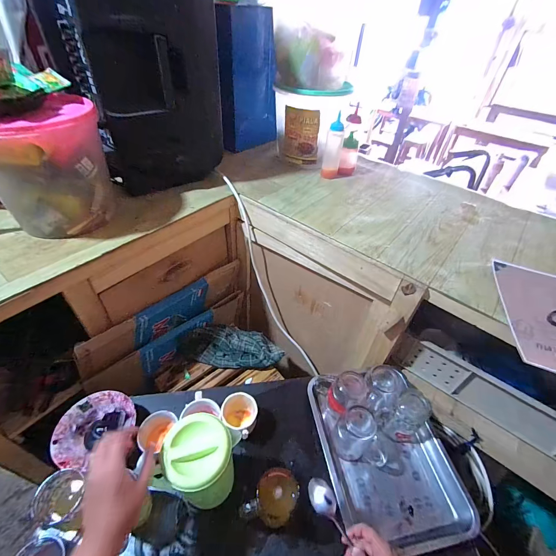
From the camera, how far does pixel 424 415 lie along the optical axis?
24.13 inches

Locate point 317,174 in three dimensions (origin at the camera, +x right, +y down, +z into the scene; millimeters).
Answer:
(137, -359, 1018)

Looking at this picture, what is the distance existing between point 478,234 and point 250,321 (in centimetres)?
85.4

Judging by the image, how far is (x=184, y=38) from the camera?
668 mm

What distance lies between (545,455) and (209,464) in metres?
0.785

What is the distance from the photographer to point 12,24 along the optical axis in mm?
883

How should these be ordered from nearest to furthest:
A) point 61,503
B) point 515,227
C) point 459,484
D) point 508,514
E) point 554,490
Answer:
1. point 61,503
2. point 459,484
3. point 554,490
4. point 515,227
5. point 508,514

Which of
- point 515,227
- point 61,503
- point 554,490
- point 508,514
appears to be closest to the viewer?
point 61,503

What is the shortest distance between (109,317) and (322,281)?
575 millimetres

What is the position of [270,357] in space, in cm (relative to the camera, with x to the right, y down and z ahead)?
(-2.3, 24.8, 91.2)

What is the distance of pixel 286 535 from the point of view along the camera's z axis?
0.553m

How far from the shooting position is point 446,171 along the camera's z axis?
1081mm

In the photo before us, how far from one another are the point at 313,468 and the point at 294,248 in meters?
0.531

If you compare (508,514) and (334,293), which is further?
(508,514)

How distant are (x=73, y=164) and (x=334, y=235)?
594 millimetres

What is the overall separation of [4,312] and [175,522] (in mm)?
520

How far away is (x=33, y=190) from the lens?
23.44 inches

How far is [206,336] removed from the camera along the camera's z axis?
948 millimetres

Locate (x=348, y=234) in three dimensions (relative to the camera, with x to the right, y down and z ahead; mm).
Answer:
(180, -110, 745)

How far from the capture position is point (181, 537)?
542 millimetres

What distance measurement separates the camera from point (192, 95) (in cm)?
75.1

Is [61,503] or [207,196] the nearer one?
[61,503]

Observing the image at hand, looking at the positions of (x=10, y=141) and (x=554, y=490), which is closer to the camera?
(x=10, y=141)
